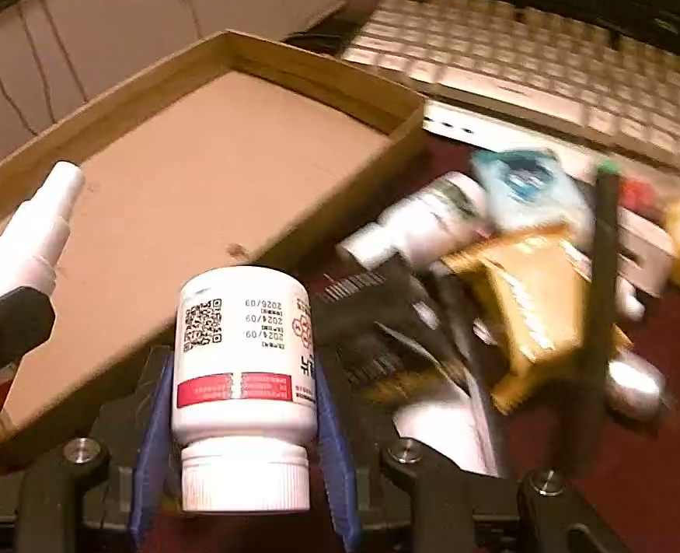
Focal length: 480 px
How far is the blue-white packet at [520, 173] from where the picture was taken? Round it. approx. 25 cm
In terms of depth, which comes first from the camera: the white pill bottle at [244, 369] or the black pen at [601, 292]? the white pill bottle
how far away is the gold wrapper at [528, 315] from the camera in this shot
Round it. approx. 19 cm
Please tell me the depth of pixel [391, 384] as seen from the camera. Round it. approx. 17 cm
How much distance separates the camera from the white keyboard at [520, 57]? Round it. approx. 31 cm
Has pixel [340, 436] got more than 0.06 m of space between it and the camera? yes
